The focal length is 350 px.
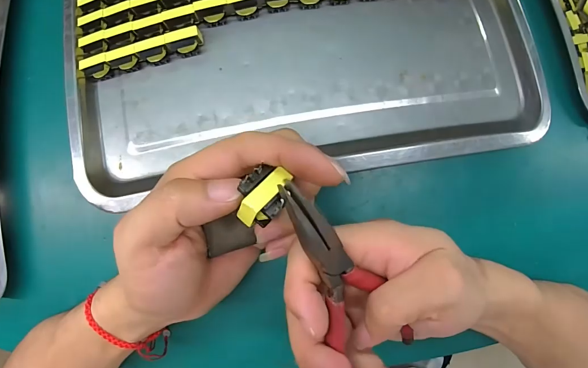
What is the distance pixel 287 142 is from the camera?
0.144 m

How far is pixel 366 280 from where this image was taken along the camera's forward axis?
162 mm

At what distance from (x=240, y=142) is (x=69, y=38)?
0.204 meters

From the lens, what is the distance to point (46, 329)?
190mm

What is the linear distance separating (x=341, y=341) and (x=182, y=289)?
82mm

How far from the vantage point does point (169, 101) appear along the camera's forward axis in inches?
9.72

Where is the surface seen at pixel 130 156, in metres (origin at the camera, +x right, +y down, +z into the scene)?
(-0.125, -0.022, 0.247)

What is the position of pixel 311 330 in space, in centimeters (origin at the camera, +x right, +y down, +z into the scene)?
(0.9, 6.4, 14.3)

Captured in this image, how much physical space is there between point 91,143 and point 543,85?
0.380 m

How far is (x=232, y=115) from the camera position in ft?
0.812

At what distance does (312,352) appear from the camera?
0.486 feet

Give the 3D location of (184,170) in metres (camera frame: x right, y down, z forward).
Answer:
(-0.053, -0.007, 0.162)

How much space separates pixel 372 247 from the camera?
160 millimetres

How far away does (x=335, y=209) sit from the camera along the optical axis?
249 millimetres

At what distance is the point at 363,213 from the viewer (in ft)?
0.819
